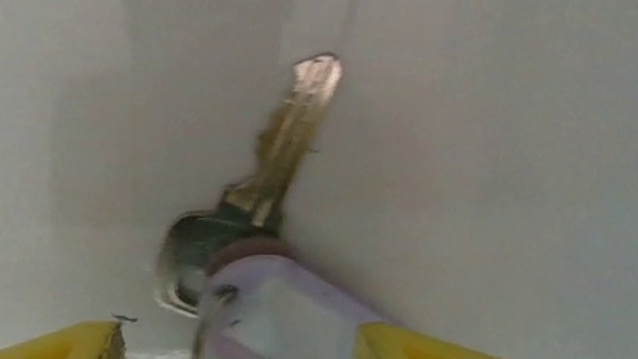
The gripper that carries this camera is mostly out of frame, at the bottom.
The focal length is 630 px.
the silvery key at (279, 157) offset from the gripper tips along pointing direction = 26mm
